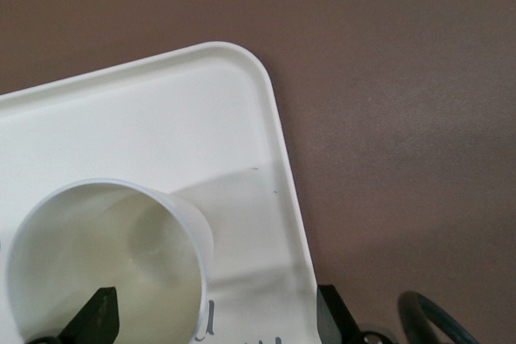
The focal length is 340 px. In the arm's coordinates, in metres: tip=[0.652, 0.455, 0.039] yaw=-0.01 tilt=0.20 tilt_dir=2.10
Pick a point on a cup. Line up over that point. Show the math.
Cup: pixel (135, 239)
Going straight down, the gripper lands at: (227, 271)
Gap right in the picture ≈ -0.053 m
Gap up in the picture ≈ 0.021 m
Picture right, in the arm's axes = (cos(yaw), sin(yaw)) = (cos(-0.01), sin(-0.01)) = (1.000, -0.010)
Picture up, in the arm's axes = (-sin(yaw), cos(yaw)) = (0.010, 1.000)
Move = gap right * picture right + gap up * picture up = -0.053 * (1.000, -0.010) + 0.021 * (0.010, 1.000) = (-0.053, 0.022) m
Goal = tip + move = (0.652, 0.455) + (-0.053, 0.022) = (0.599, 0.477) m
Distance to move = sqrt((-0.053)^2 + 0.022^2) = 0.057 m
Lined up before the move (within 0.02 m)? 0.057 >= 0.02, so no
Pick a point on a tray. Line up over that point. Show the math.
Tray: pixel (181, 123)
Going straight down, the gripper lands at: (227, 271)
Gap right in the picture ≈ -0.027 m
Gap up in the picture ≈ 0.091 m
Picture right, in the arm's axes = (cos(yaw), sin(yaw)) = (cos(-0.01), sin(-0.01)) = (1.000, -0.010)
Picture up, in the arm's axes = (-sin(yaw), cos(yaw)) = (0.010, 1.000)
Move = gap right * picture right + gap up * picture up = -0.027 * (1.000, -0.010) + 0.091 * (0.010, 1.000) = (-0.026, 0.091) m
Goal = tip + move = (0.652, 0.455) + (-0.026, 0.091) = (0.626, 0.546) m
Distance to move = sqrt((-0.026)^2 + 0.091^2) = 0.095 m
Lined up before the move (within 0.02 m)? 0.095 >= 0.02, so no
